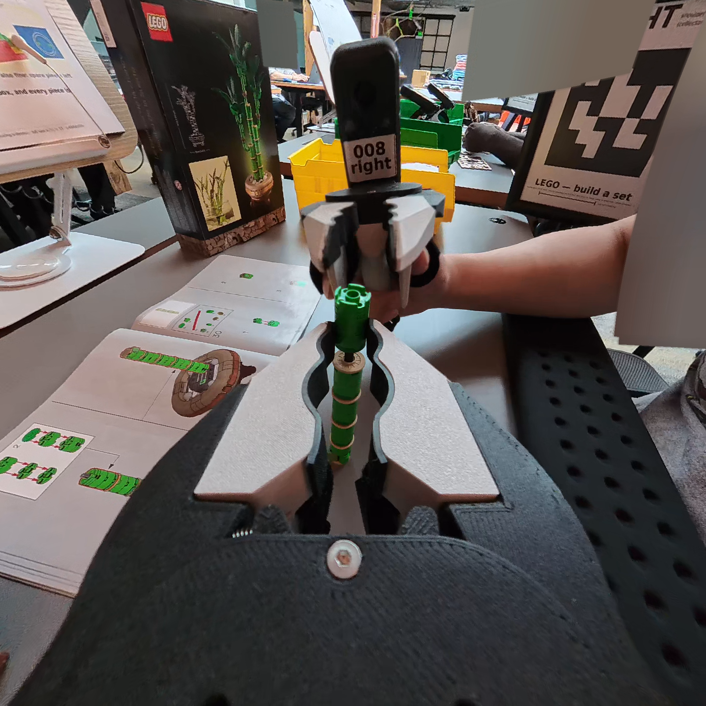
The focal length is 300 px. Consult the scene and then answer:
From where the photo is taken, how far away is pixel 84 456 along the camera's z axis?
0.705ft

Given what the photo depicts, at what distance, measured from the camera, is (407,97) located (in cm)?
90.8

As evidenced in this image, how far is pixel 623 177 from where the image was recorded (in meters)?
0.505

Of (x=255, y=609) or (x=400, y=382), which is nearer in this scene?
(x=255, y=609)

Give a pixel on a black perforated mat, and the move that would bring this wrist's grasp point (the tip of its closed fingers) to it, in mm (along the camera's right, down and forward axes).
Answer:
(592, 420), offset (193, 69, 86)

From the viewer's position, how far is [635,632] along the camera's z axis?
14.6 cm

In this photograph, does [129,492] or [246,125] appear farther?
[246,125]

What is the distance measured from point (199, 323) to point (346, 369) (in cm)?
24.2

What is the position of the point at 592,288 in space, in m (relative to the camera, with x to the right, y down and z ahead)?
(0.249, -0.067, 0.308)

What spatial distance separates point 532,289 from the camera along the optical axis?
30.8 centimetres

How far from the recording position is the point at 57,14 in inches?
12.48

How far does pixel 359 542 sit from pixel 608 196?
730mm

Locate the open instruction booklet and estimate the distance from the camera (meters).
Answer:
(114, 382), 0.259 meters

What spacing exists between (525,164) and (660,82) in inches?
7.51

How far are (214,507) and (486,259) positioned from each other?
31.8cm

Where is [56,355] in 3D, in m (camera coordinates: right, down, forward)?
(-0.286, 0.002, 0.286)

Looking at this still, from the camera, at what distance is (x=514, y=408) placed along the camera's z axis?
10.52 inches

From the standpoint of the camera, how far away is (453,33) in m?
4.986

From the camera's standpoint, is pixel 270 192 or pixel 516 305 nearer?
pixel 516 305
